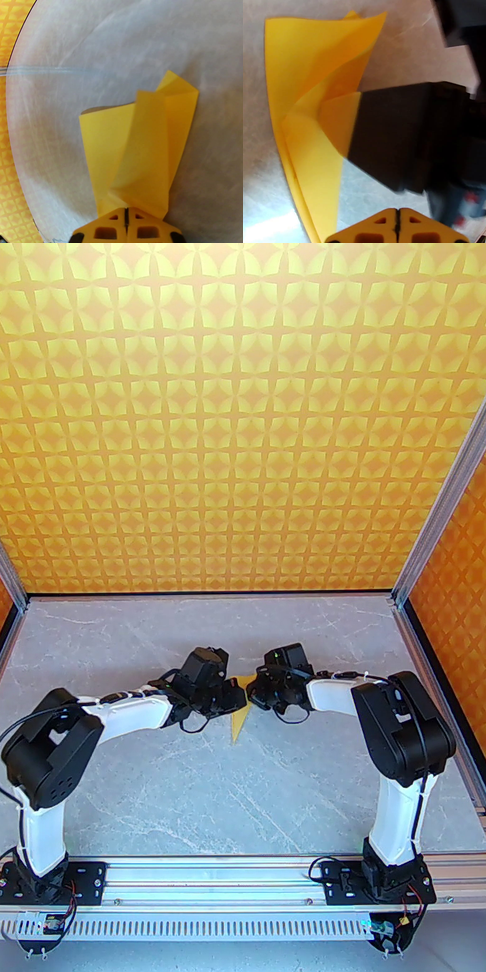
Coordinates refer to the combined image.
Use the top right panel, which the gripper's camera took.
<question>left/right + up/down from the gripper axis to the paper seen at [302, 67]
Answer in a sentence.</question>
<answer>The alignment correction needed for the paper seen at [302, 67] in the gripper's own frame is 49 millimeters left and 51 millimeters up.</answer>
